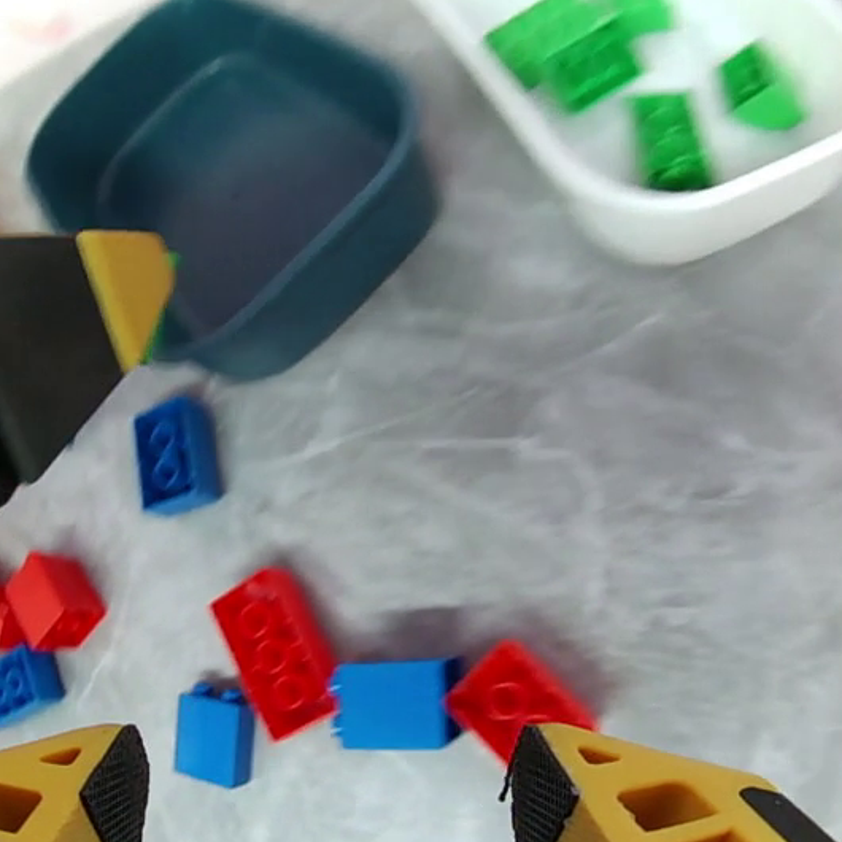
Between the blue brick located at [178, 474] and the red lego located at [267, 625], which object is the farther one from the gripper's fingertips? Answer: blue brick
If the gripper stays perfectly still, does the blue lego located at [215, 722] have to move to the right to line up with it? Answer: yes
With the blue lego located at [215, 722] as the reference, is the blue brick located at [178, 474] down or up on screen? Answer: up
